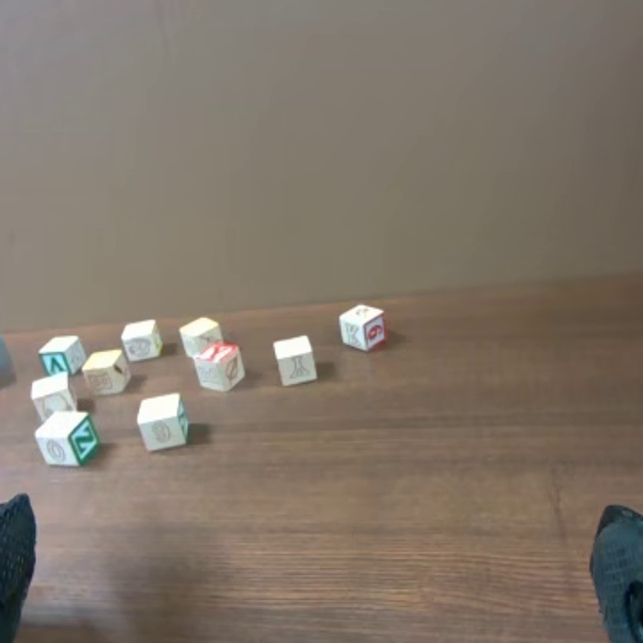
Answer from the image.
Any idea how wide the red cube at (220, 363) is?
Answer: 1.6 inches
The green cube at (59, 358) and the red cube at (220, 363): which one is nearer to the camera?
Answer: the red cube
